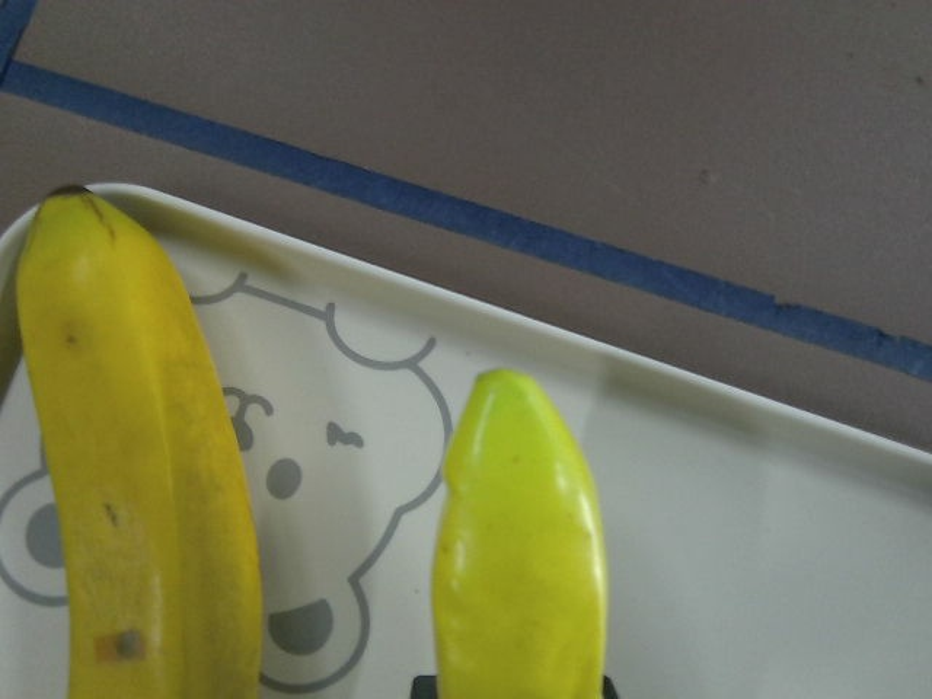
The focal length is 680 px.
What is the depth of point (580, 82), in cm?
19.4
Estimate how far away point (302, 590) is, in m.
0.175
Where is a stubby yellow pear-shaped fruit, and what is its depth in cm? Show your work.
Position in the image: (519, 557)
Edge pixels: (439, 534), (602, 534)
Size in pixels = 602 − 439 = 163 px
Real size ≈ 3.3 cm
Distance from the camera = focal length × real size / size in pixels = 680 × 3.3 / 163 = 13.8 cm
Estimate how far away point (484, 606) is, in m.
0.128
